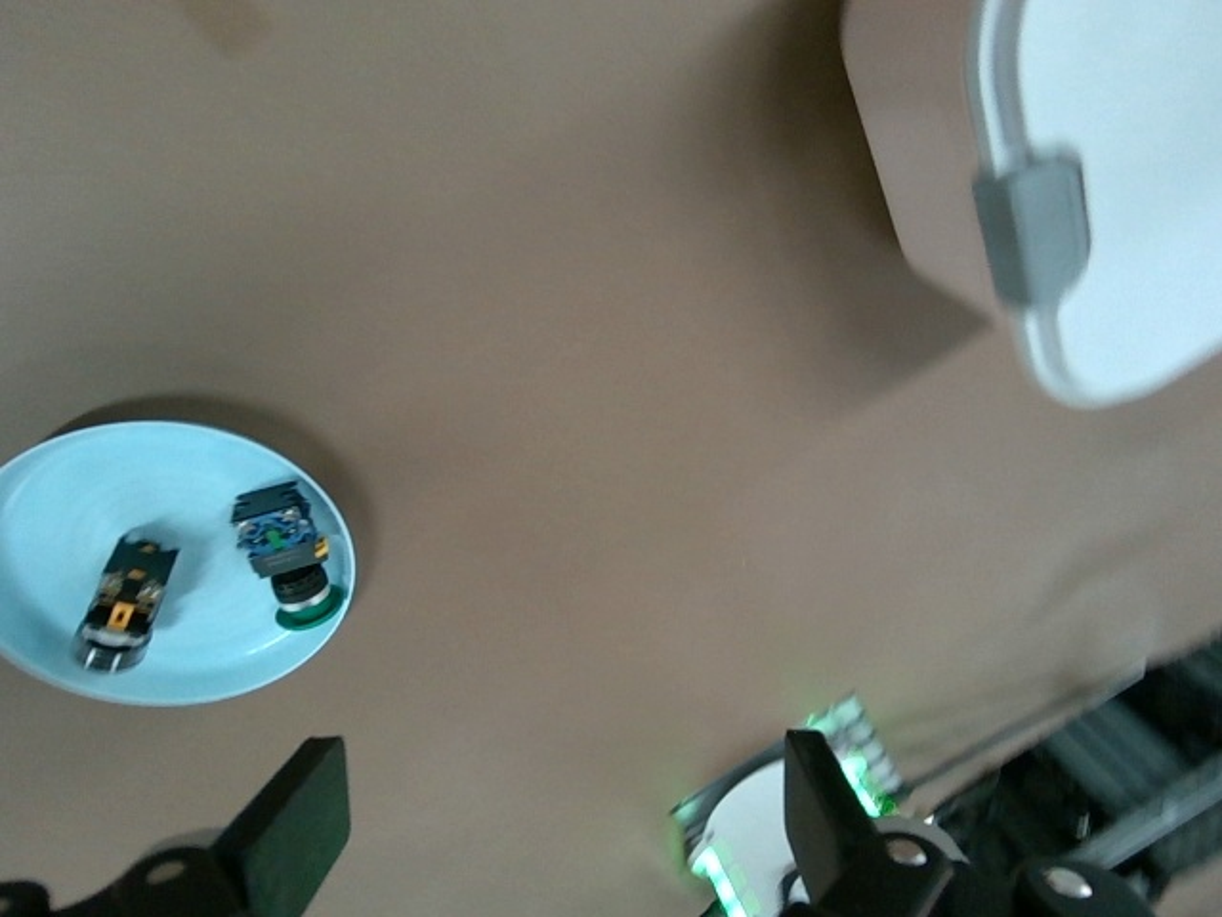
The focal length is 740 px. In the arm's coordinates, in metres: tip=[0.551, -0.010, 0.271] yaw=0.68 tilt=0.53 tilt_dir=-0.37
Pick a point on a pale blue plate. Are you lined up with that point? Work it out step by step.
Pale blue plate: pixel (163, 650)
Going straight down, the gripper lands at: (449, 328)
Offset right in the image: about -0.194 m
Offset up in the image: about -0.178 m
Image right, in the arm's axes = (cos(yaw), sin(yaw)) = (cos(0.68), sin(0.68)) = (0.778, 0.629)
Image up, in the arm's axes = (-sin(yaw), cos(yaw)) = (-0.629, 0.778)
Move = offset right * image right + offset up * image up = -0.194 * (0.778, 0.629) + (-0.178) * (-0.629, 0.778) = (-0.039, -0.261) m
Target = tip + move = (0.551, -0.010) + (-0.039, -0.261) = (0.512, -0.271) m
Distance to move = sqrt((-0.039)^2 + (-0.261)^2) = 0.264 m
Lined up (within 0.02 m)? 0.264 >= 0.02, so no
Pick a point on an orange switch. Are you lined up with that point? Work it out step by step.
Orange switch: pixel (119, 606)
Going straight down, the gripper lands at: (449, 328)
Offset right in the image: about -0.188 m
Offset up in the image: about -0.114 m
Image right, in the arm's axes = (cos(yaw), sin(yaw)) = (cos(0.68), sin(0.68)) = (0.778, 0.629)
Image up, in the arm's axes = (-sin(yaw), cos(yaw)) = (-0.629, 0.778)
Move = offset right * image right + offset up * image up = -0.188 * (0.778, 0.629) + (-0.114) * (-0.629, 0.778) = (-0.075, -0.207) m
Target = tip + move = (0.551, -0.010) + (-0.075, -0.207) = (0.476, -0.217) m
Distance to move = sqrt((-0.075)^2 + (-0.207)^2) = 0.220 m
Lined up (within 0.02 m)? 0.220 >= 0.02, so no
